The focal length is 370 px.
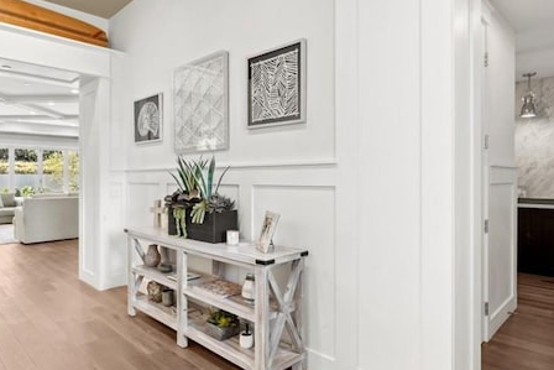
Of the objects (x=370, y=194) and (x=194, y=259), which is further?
(x=194, y=259)

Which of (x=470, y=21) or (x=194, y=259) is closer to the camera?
(x=470, y=21)

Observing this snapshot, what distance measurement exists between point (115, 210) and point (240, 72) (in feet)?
6.98

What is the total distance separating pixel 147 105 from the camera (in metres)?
3.48

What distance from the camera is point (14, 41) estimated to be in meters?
3.03

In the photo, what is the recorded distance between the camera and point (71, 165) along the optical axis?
11.6m

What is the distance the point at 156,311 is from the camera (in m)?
2.74

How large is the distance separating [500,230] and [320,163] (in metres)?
1.86

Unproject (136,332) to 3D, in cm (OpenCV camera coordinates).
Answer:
(-103, 107, 268)

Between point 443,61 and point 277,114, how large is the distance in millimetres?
982

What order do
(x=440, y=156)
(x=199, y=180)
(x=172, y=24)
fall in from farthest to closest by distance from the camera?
(x=172, y=24), (x=199, y=180), (x=440, y=156)

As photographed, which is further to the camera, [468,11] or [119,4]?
[119,4]

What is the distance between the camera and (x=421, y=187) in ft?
5.83

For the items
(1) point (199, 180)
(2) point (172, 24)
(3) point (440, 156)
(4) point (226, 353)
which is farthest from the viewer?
(2) point (172, 24)

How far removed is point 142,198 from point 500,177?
10.2ft

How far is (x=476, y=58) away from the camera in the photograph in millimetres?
1926

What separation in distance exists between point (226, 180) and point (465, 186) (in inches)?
59.9

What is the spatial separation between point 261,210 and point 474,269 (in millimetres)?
1212

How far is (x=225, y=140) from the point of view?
269cm

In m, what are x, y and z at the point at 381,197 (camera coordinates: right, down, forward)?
(0.51, 0.06, 1.90)

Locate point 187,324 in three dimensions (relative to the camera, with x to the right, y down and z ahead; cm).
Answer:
(-61, 93, 249)

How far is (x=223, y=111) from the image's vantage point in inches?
106

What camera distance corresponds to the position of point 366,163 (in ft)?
6.37
